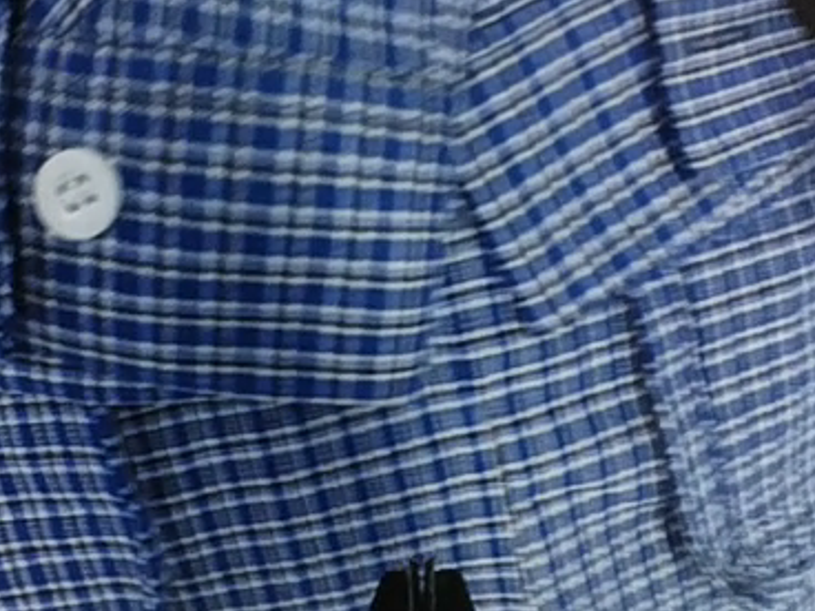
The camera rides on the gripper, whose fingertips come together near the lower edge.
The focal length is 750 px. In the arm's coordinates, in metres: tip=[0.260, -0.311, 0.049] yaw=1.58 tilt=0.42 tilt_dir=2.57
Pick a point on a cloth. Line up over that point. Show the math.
Cloth: at (519, 266)
Going straight down, the gripper lands at: (380, 503)
Gap right in the image ≈ 0.024 m
Gap up in the image ≈ 0.041 m
Image right, in the arm's axes = (cos(yaw), sin(yaw)) = (cos(1.58), sin(1.58)) = (-0.009, 1.000)
Image up, in the arm's axes = (-sin(yaw), cos(yaw)) = (-1.000, -0.009)
Move = gap right × image right + gap up × image up = 0.024 × (-0.009, 1.000) + 0.041 × (-1.000, -0.009) = (-0.041, 0.024) m
New position = tip + move = (0.260, -0.311) + (-0.041, 0.024) = (0.219, -0.287) m
Distance to move = √((-0.041)² + 0.024²) = 0.048 m
Already lined up (within 0.02 m)? 0.048 ≥ 0.02, so no
